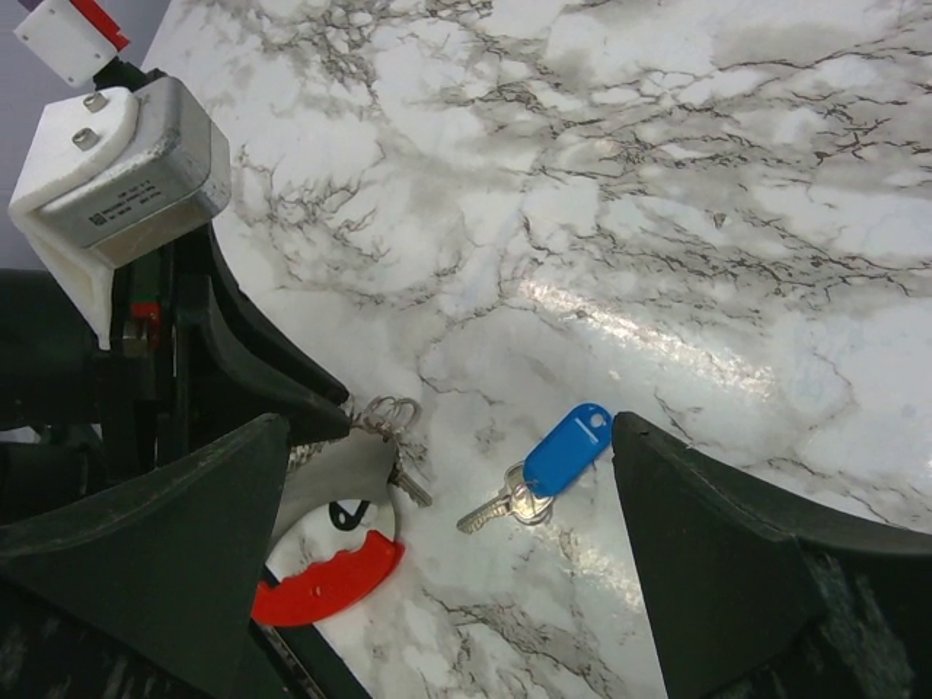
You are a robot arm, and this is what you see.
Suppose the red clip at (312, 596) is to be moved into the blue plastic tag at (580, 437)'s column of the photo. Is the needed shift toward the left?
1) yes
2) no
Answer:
2) no
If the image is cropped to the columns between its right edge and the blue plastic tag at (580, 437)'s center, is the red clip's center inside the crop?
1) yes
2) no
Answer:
2) no
